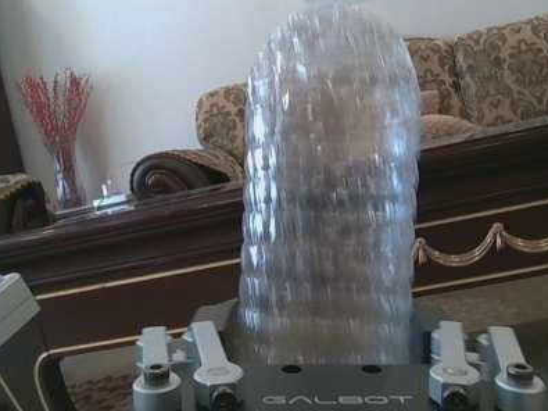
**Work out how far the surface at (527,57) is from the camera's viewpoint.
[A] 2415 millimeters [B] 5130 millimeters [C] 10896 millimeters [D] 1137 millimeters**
[A]

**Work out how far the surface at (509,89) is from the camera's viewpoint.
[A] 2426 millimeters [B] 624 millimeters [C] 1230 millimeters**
[A]

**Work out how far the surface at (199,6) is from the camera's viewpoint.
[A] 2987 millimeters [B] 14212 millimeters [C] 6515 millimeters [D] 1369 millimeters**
[A]

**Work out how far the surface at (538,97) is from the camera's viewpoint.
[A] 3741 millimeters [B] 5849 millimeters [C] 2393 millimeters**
[C]

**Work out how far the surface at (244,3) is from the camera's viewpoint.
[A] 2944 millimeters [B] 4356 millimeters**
[A]

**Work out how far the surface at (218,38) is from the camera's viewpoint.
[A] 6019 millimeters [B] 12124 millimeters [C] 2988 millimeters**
[C]

